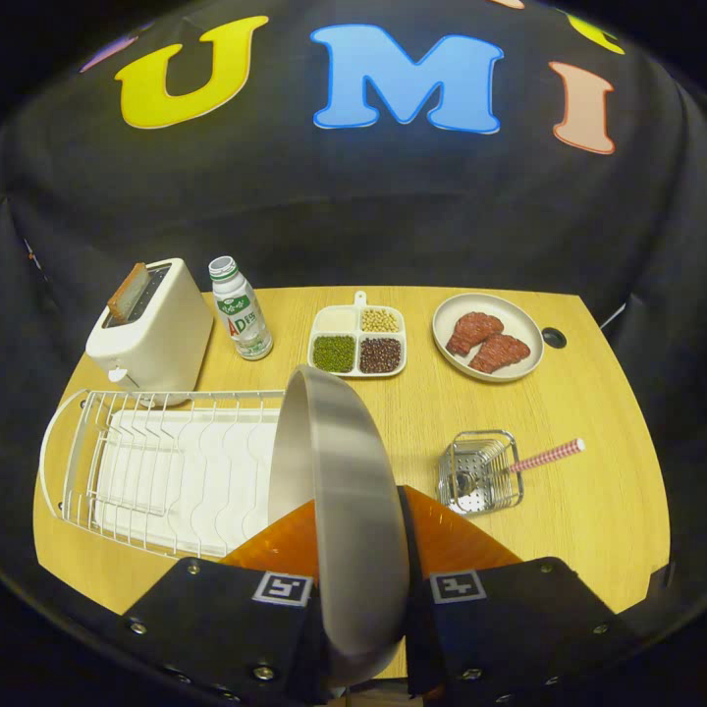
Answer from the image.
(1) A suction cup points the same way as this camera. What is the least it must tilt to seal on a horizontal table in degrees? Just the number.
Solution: 38
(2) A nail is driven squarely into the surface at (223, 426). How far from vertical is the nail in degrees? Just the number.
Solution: 3
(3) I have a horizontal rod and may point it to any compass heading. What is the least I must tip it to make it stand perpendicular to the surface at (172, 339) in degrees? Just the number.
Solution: 3
